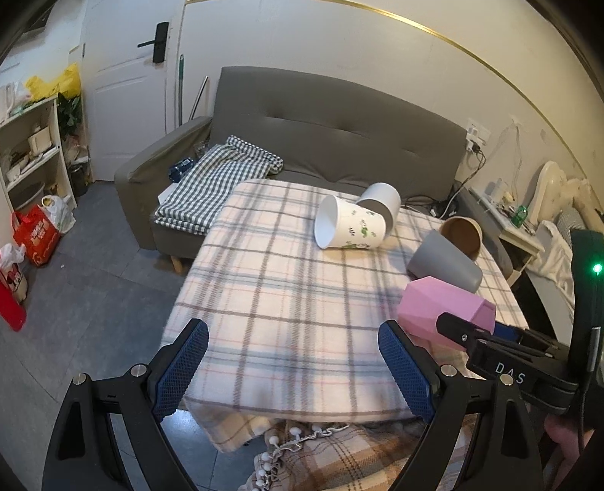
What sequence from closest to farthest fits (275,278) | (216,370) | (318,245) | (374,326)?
(216,370), (374,326), (275,278), (318,245)

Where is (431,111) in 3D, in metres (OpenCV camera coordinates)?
(0.620, -0.644, 0.858)

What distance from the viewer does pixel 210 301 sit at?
219mm

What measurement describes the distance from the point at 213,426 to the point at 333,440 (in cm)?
11.6

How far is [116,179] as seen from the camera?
530 mm

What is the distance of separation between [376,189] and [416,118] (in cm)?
75.3

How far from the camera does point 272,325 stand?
0.215 metres

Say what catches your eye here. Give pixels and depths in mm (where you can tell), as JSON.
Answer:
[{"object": "grey sofa", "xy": [332, 123], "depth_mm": 873}, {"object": "pink cup", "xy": [435, 312], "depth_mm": 180}, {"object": "shelf", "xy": [31, 150]}]

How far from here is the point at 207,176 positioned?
0.725 m

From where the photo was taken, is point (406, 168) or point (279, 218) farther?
point (406, 168)

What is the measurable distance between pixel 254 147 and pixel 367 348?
2.976ft

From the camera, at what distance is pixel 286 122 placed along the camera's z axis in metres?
0.883

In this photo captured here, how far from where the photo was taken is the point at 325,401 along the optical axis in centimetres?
16.5

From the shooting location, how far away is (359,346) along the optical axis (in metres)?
0.214

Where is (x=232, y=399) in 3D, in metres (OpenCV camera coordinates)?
(-0.054, 0.122, 0.152)

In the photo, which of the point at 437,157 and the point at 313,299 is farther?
the point at 437,157

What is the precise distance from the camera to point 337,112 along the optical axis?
33.34 inches

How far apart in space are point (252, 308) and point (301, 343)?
2.37 inches
